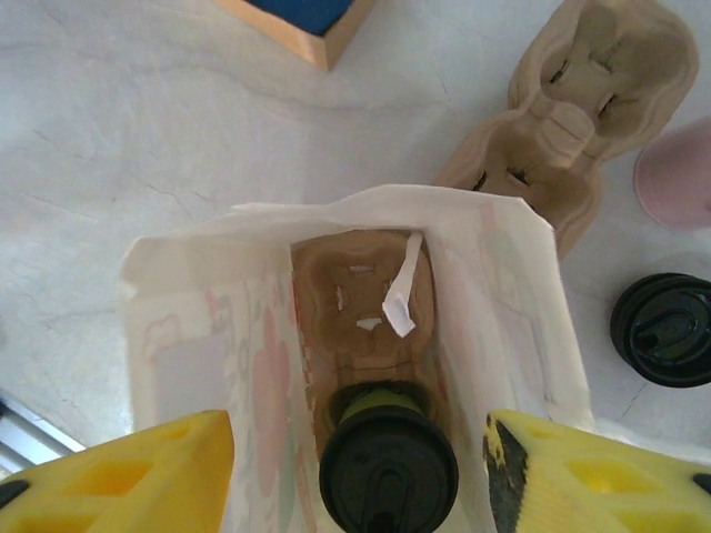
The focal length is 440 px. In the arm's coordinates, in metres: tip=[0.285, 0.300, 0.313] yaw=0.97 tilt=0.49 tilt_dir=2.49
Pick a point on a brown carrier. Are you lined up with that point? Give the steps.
Brown carrier: at (356, 294)
Spot straight below the gripper: (347, 319)
Offset right in the image ≈ 0.008 m
Offset up in the image ≈ 0.022 m
Image right, in the arm's axes = (cos(yaw), sin(yaw)) = (cos(0.97), sin(0.97)) = (0.565, 0.825)
Image up, in the arm's axes = (-sin(yaw), cos(yaw)) = (-0.825, 0.565)
Move = offset right × image right + offset up × image up = 0.008 × (0.565, 0.825) + 0.022 × (-0.825, 0.565) = (-0.014, 0.019) m
Target = tip + move = (0.285, 0.300) + (-0.014, 0.019) = (0.271, 0.319) m
Length of the move = √((-0.014)² + 0.019²) = 0.024 m
Lined up (within 0.02 m)? 0.024 ≥ 0.02, so no
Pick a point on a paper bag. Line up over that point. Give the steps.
Paper bag: at (178, 322)
Spot straight below the gripper: (347, 319)
Offset right in the image ≈ -0.060 m
Offset up in the image ≈ 0.020 m
Image right, in the arm's axes = (cos(yaw), sin(yaw)) = (cos(0.97), sin(0.97)) = (0.565, 0.825)
Image up, in the arm's axes = (-sin(yaw), cos(yaw)) = (-0.825, 0.565)
Move = offset right × image right + offset up × image up = -0.060 × (0.565, 0.825) + 0.020 × (-0.825, 0.565) = (-0.050, -0.038) m
Target = tip + move = (0.285, 0.300) + (-0.050, -0.038) = (0.235, 0.262) m
Length of the move = √((-0.050)² + (-0.038)²) = 0.063 m
Lined up already (within 0.02 m)? 0.063 ≥ 0.02, so no
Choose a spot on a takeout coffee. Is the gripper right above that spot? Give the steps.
Takeout coffee: at (389, 475)
Spot straight below the gripper: (347, 319)
Offset right in the image ≈ 0.023 m
Offset up in the image ≈ -0.085 m
Image right, in the arm's axes = (cos(yaw), sin(yaw)) = (cos(0.97), sin(0.97)) = (0.565, 0.825)
Image up, in the arm's axes = (-sin(yaw), cos(yaw)) = (-0.825, 0.565)
Move = offset right × image right + offset up × image up = 0.023 × (0.565, 0.825) + (-0.085) × (-0.825, 0.565) = (0.083, -0.029) m
Target = tip + move = (0.285, 0.300) + (0.083, -0.029) = (0.368, 0.271) m
Length of the move = √(0.083² + (-0.029)²) = 0.088 m
Lined up (within 0.02 m)? 0.088 ≥ 0.02, so no
